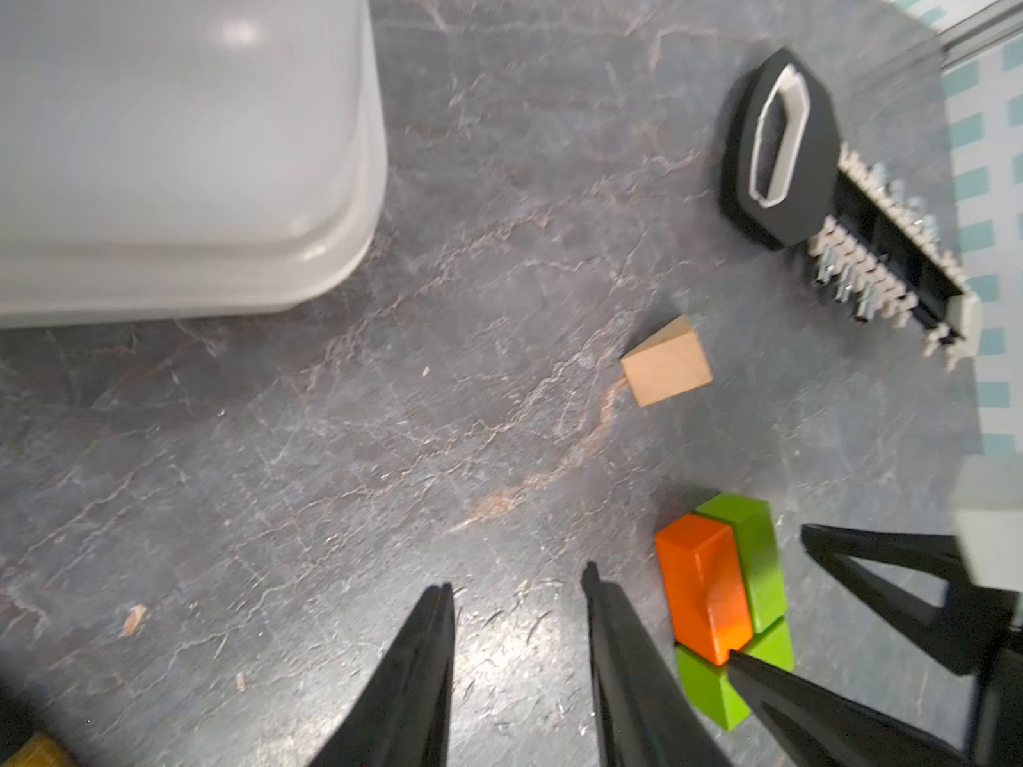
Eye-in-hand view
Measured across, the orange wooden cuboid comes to 4.0 centimeters.
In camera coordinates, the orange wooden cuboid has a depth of 21.9 centimeters.
